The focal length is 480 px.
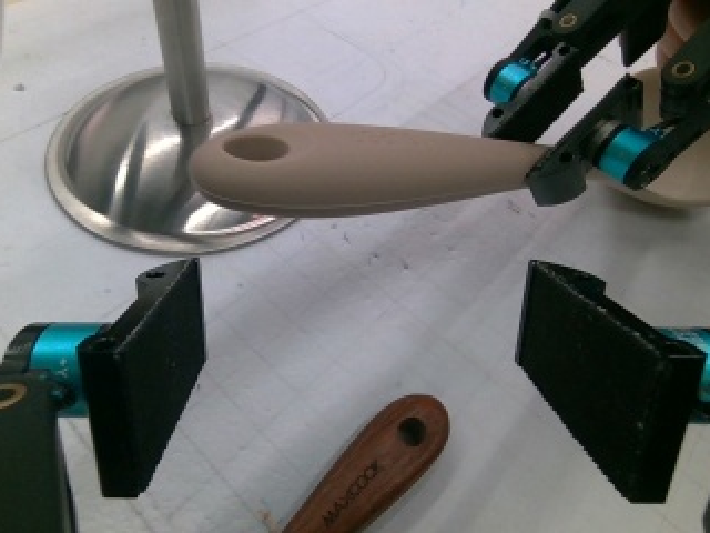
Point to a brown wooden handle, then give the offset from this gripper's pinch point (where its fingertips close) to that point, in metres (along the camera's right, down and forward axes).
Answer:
(378, 467), offset (0.007, 0.058, 0.042)

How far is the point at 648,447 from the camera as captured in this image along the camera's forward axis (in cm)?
6.9

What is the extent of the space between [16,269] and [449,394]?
0.185 m

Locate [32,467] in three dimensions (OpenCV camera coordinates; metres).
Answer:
(-0.035, 0.022, 0.048)

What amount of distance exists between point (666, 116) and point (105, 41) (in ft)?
1.012

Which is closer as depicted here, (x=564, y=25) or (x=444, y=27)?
(x=564, y=25)

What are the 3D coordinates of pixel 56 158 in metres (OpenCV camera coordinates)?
(-0.148, -0.054, 0.227)

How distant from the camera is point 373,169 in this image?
13.0 cm

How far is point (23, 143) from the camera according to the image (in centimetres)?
23.5

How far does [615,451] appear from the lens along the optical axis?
7.4 centimetres

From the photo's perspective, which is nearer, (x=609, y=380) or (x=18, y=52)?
(x=609, y=380)

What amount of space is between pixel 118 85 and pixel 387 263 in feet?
0.617

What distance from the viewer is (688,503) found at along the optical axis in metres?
0.179

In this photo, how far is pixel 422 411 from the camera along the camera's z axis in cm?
17.1

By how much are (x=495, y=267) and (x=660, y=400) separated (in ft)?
0.548

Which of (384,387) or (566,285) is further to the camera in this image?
(384,387)

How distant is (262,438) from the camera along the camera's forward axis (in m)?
0.168

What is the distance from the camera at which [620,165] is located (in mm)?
147
